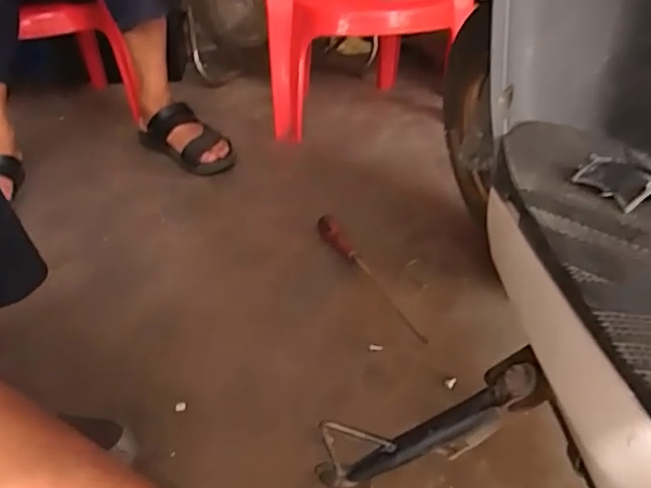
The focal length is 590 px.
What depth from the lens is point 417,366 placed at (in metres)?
0.739

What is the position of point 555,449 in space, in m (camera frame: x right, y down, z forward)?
(0.241, 0.216, 0.620)

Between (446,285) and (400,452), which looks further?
(446,285)

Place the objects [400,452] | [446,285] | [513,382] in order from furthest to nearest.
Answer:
[446,285] > [400,452] > [513,382]

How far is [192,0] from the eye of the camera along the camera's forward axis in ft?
5.534

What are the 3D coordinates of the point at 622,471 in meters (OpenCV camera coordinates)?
(0.131, 0.100, 0.261)

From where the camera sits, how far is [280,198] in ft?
3.626

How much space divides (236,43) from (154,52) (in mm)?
478

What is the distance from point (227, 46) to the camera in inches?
66.03

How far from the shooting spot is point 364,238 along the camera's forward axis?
98.7cm

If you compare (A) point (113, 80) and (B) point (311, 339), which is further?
(A) point (113, 80)

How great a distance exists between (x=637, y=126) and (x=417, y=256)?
51.4 centimetres

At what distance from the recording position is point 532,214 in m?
0.377

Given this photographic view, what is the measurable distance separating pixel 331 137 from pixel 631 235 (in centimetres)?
104.4

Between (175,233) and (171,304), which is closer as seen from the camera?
(171,304)

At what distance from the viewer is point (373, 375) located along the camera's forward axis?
735 millimetres

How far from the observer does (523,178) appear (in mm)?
419

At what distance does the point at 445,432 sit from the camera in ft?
1.474

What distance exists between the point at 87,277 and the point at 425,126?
2.838ft

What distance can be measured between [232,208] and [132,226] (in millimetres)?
179

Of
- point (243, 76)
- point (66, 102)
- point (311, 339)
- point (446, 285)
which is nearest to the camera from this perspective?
point (311, 339)

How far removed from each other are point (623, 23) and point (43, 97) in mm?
1437

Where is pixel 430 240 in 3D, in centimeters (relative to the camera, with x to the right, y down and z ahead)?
(17.2, -0.5, 96.4)
